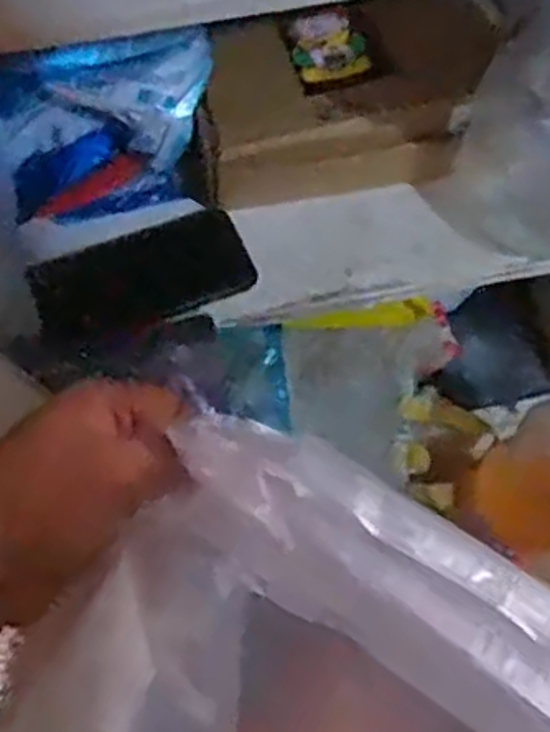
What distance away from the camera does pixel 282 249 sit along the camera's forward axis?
0.744m

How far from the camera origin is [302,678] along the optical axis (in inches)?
18.89

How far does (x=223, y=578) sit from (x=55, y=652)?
7.7cm

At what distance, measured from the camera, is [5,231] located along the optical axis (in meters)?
0.686

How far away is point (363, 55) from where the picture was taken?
0.723 metres

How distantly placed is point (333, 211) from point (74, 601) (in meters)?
0.445

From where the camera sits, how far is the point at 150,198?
0.738 m

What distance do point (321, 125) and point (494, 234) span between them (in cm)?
16.3

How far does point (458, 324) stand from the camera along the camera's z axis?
3.267 feet

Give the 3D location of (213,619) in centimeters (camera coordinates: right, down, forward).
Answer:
(-2.7, 10.3, 40.5)

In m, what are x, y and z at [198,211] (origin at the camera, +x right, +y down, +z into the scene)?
(-0.063, -0.128, 0.743)

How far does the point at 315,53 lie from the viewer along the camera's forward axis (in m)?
0.713

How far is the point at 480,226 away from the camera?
2.410 ft

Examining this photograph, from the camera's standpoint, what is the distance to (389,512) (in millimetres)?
358

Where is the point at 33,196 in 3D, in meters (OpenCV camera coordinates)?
(-0.190, -0.133, 0.701)

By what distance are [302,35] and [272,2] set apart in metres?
0.282
